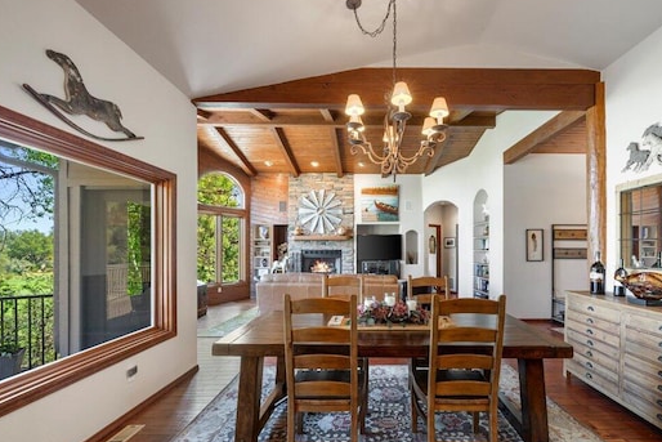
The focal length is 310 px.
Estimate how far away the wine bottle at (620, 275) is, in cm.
285.0
